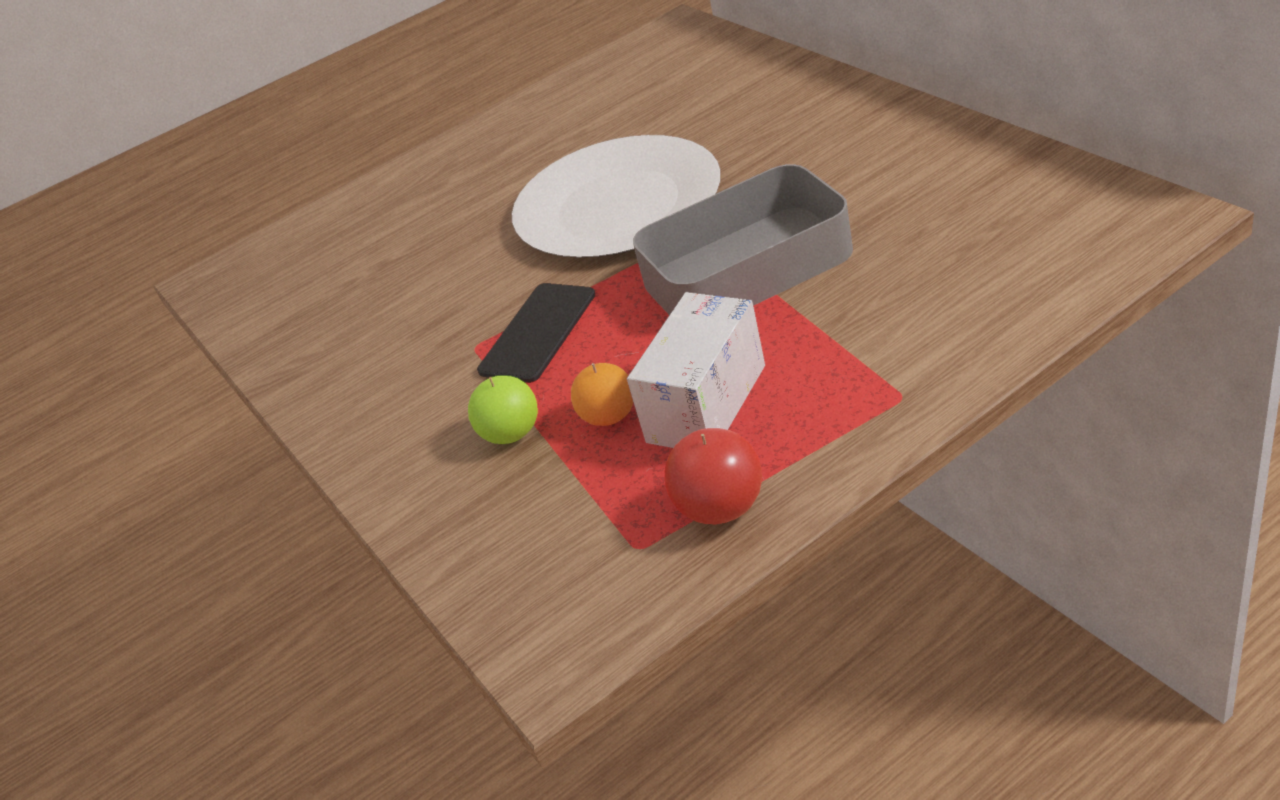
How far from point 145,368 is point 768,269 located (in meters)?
2.330

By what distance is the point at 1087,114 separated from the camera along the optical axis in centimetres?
140.9

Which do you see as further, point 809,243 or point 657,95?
point 657,95

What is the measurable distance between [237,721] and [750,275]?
1.451 m

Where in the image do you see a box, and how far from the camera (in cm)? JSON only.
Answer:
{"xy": [697, 368], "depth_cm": 110.3}

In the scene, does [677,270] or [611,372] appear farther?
[677,270]

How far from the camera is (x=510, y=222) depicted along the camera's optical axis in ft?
4.957

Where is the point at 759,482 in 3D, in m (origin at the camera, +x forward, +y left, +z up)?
(1.046, -0.099, -0.068)

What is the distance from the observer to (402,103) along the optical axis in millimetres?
3968

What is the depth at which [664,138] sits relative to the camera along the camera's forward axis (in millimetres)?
1541

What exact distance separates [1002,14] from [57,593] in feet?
7.069

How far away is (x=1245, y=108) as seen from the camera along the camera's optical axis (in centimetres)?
123.7

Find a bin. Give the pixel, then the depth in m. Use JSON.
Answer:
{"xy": [743, 234], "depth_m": 1.379}

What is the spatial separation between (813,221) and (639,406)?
0.361m

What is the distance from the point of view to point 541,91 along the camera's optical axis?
5.748 ft

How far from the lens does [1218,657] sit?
175.0 centimetres

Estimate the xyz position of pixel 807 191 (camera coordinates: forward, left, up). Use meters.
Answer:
(1.367, -0.182, 0.226)

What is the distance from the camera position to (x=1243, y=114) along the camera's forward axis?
4.076ft

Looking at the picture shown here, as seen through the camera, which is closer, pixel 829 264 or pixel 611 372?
pixel 611 372
